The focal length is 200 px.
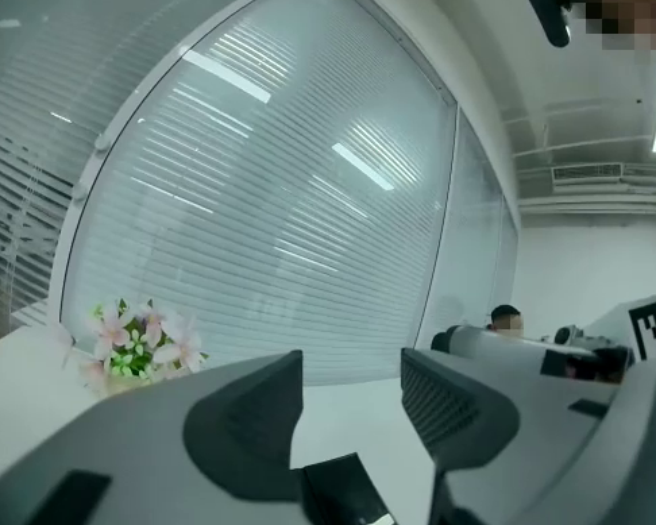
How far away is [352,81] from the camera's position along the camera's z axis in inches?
20.62

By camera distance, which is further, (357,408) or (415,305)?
(415,305)

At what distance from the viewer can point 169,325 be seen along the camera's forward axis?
22.0 centimetres

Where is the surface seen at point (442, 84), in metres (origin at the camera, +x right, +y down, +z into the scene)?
(0.619, -1.006, 0.795)

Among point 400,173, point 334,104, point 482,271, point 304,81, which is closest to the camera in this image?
point 304,81

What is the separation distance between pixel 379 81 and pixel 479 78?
1629mm

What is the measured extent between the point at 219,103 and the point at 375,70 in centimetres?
60.3

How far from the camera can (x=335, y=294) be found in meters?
0.572

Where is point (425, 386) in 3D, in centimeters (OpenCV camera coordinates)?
(3.7, 5.0, 6.9)

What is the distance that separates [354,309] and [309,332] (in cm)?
15.4

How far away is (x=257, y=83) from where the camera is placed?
15.01 inches

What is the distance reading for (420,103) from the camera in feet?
2.362

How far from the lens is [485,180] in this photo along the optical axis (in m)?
1.161

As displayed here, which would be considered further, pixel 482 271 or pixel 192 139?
pixel 482 271

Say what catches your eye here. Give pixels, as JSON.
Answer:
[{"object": "telephone", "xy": [359, 518]}]

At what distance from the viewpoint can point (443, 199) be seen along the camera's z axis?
2.741 feet

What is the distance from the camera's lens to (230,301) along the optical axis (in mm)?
430

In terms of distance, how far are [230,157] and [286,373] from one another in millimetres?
454
